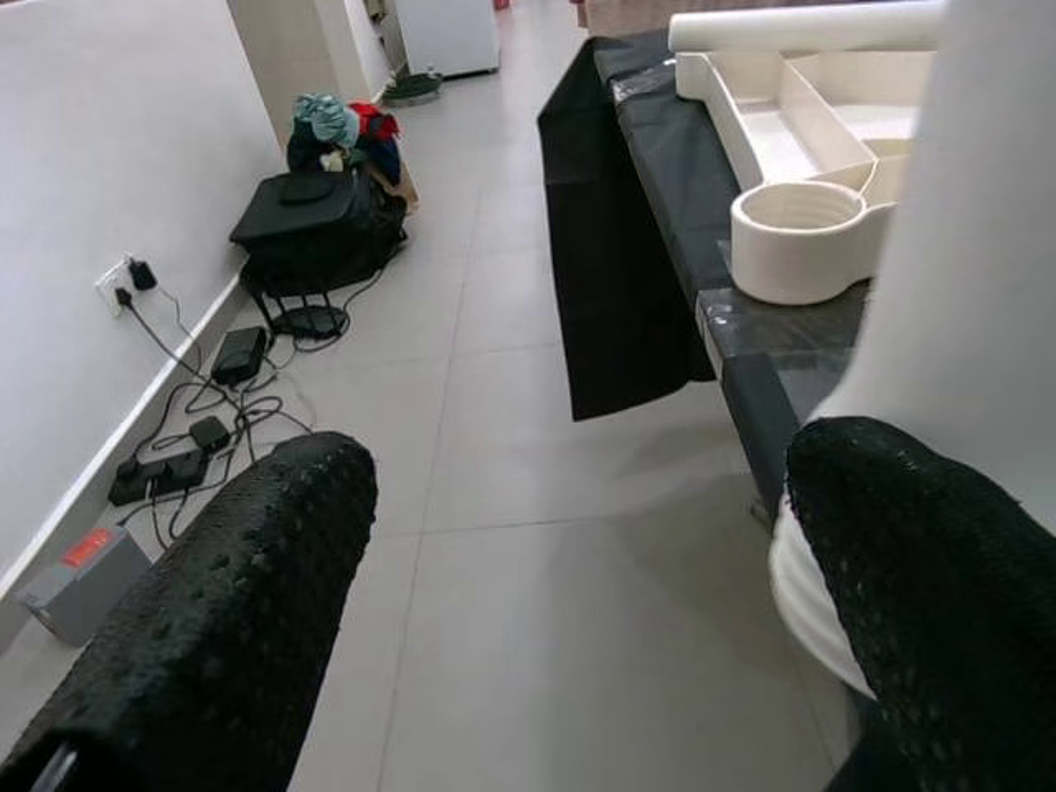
### How wide is the round white socket, for grasping purposes?
~63 millimeters

### Checking: how far is the round white socket from my camera right now?
~339 millimeters

